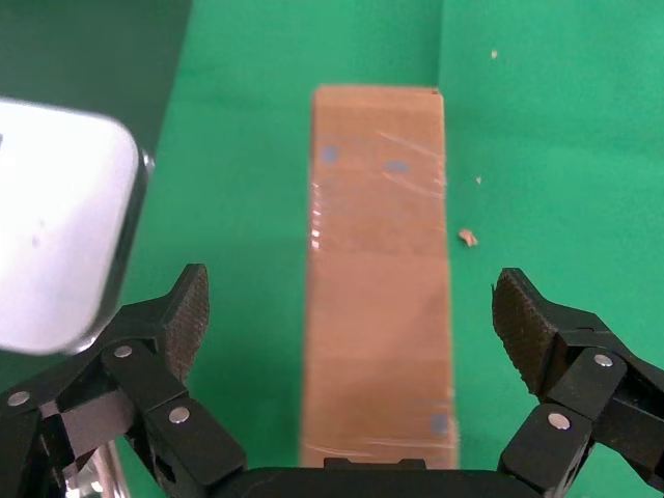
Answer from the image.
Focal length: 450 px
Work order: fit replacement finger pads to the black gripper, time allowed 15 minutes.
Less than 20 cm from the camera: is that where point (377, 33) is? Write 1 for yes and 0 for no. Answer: 0
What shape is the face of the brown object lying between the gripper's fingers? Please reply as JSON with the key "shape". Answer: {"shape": "rectangle"}
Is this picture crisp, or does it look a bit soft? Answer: A bit soft and blurry
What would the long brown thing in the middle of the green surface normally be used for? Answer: It looks like a cardboard package, which is normally used to hold and protect items for storage or shipping.
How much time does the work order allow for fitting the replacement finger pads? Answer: The work order allows 15 minutes.
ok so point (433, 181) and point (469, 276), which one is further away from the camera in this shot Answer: Point (469, 276) is the more distant one.
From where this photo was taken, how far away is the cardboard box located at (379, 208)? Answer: It's about 21.2 cm away.
